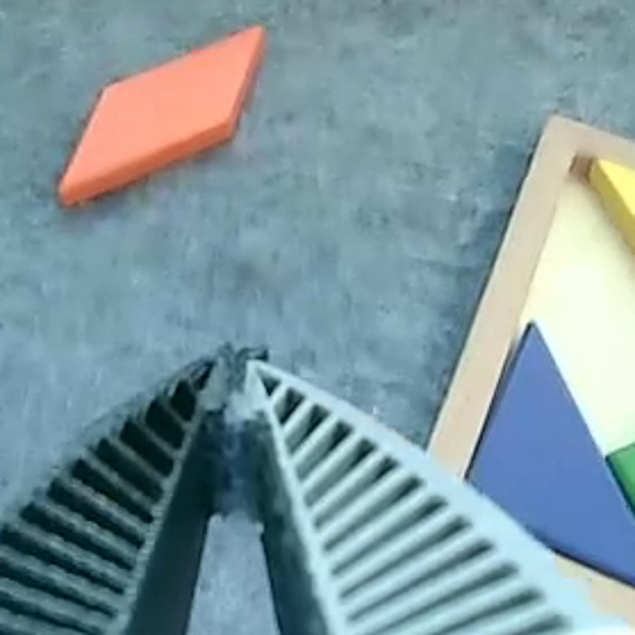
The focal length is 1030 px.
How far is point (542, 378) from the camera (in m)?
0.237
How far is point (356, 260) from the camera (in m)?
0.260
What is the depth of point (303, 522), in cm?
9.8
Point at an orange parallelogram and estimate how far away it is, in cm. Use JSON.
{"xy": [167, 112], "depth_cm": 27.1}
